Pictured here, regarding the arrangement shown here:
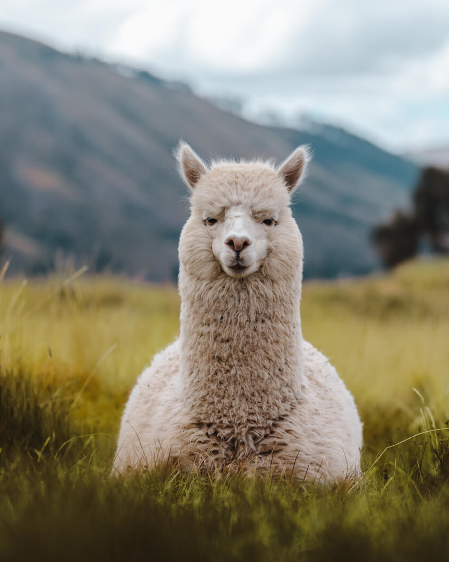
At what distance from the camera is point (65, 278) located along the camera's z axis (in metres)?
5.80

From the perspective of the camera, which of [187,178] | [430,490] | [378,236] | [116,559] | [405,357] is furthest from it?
[378,236]

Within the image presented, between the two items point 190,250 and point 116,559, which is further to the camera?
point 190,250

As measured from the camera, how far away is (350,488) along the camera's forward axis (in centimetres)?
301

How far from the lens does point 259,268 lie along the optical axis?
3.38 meters

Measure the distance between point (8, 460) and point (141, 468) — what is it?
2.67 feet

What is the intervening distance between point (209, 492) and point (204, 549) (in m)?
0.81

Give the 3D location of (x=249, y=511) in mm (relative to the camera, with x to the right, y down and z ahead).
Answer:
(102, 935, 2480)

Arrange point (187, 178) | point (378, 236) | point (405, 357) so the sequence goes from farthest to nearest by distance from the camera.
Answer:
point (378, 236)
point (405, 357)
point (187, 178)

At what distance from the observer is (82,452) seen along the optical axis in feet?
12.4

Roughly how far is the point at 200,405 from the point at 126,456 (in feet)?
1.81

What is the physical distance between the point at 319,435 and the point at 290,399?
252mm

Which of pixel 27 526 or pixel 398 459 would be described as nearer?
pixel 27 526

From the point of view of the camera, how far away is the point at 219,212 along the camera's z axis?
11.1 feet

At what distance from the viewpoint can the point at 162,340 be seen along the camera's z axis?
8157 millimetres

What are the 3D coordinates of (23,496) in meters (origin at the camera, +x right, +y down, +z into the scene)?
(-0.85, 0.90, 2.59)

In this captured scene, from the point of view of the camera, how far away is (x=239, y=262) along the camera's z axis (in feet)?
10.3

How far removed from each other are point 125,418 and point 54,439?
493 millimetres

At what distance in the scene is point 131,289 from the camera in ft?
42.9

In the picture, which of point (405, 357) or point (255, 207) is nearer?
point (255, 207)

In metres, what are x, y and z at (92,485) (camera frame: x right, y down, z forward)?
(-0.55, 0.86, 2.58)

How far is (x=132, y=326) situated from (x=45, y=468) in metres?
4.41

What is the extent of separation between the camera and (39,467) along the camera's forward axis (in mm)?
3337
